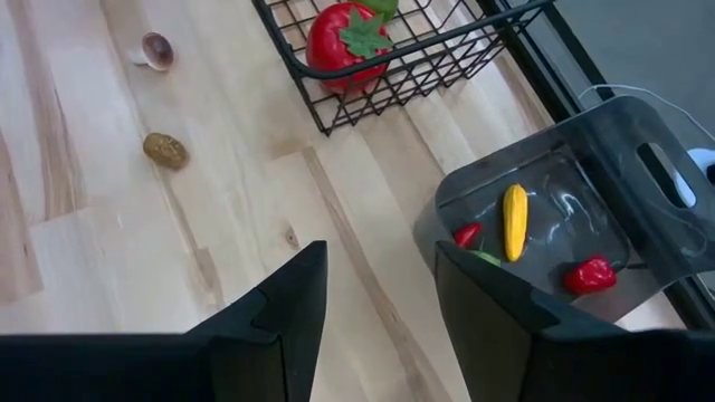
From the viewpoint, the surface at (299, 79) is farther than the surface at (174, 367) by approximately 0.292 metres.
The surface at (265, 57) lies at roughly 0.332 metres from the camera.
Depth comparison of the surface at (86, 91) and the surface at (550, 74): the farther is the surface at (550, 74).
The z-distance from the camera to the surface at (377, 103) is 0.322 metres.
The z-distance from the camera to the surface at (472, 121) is 0.342 metres.
